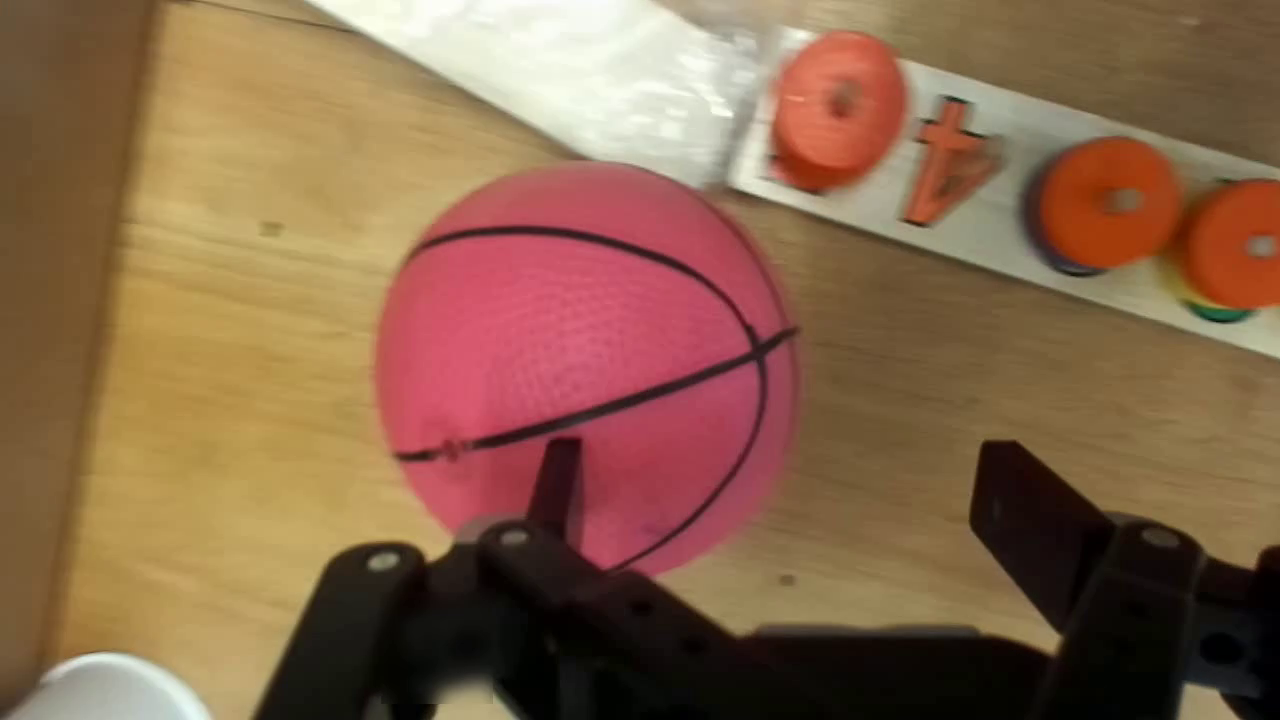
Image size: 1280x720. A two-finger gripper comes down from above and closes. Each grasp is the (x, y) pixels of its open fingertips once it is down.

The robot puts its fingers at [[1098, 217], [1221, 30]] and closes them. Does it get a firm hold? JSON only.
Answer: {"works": false, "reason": "finger_hits_object"}

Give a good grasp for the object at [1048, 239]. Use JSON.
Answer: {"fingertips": [[1075, 300], [1083, 108]]}

